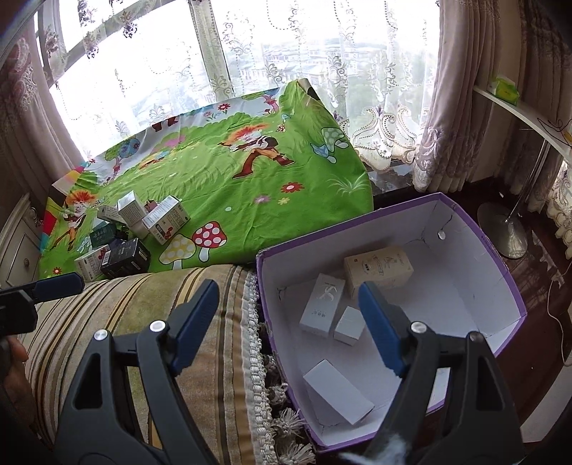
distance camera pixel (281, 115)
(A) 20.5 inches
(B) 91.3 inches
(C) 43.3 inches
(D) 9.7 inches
A
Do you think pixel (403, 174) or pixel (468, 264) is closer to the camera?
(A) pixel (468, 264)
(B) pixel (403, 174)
A
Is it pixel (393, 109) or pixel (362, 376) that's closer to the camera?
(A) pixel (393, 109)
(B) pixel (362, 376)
B
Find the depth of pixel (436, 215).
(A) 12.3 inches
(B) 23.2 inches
A
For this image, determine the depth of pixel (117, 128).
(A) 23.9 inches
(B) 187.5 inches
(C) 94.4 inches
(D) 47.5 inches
A
